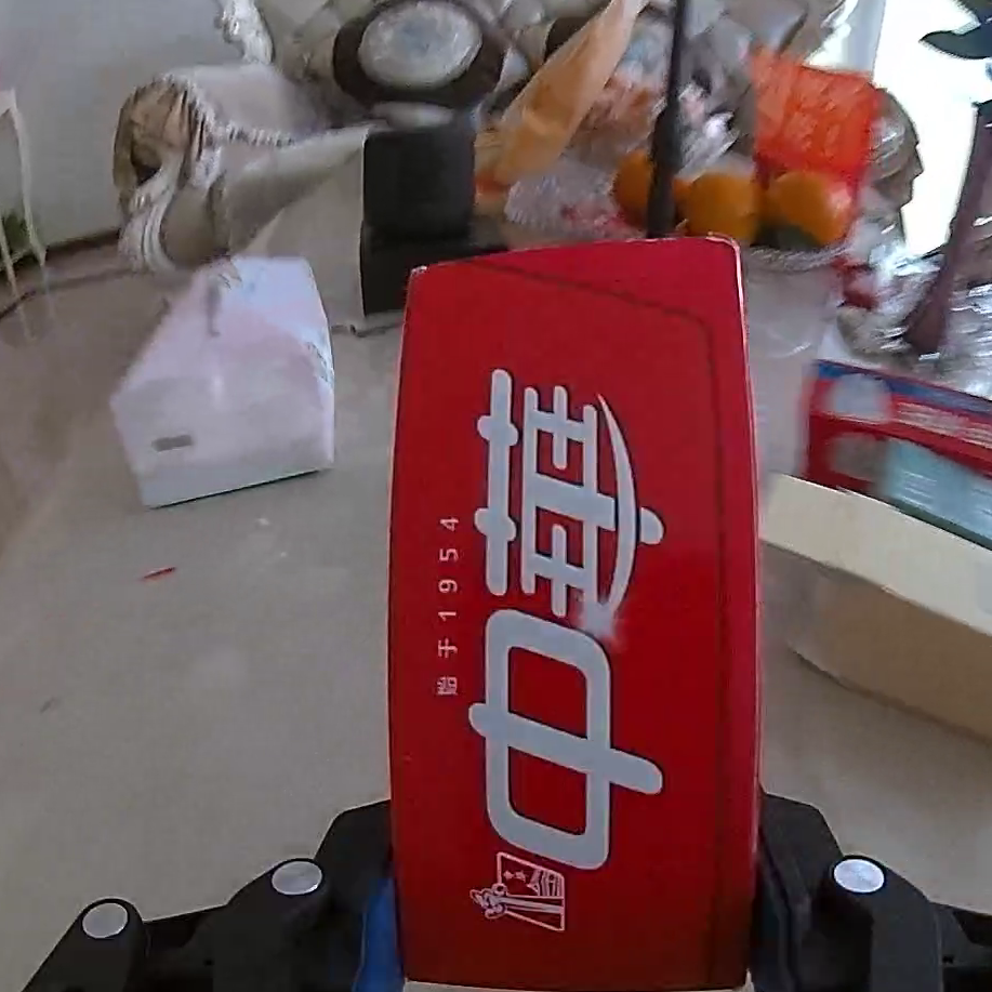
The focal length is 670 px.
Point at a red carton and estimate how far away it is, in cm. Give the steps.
Position in the image: (577, 605)
Edge pixels: (387, 618), (756, 617)
Size in the image = √((756 - 387)² + (618 - 617)²) = 369 px
Physical size ≈ 4.7 cm
Distance = focal length · physical size / size in the image = 670 · 4.7 / 369 = 8.5 cm
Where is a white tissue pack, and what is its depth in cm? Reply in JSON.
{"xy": [230, 379], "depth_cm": 22.9}
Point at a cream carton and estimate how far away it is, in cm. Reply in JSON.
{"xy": [954, 629], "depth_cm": 16.3}
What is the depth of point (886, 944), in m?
0.060
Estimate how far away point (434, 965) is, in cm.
8.0
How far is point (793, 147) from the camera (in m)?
0.506
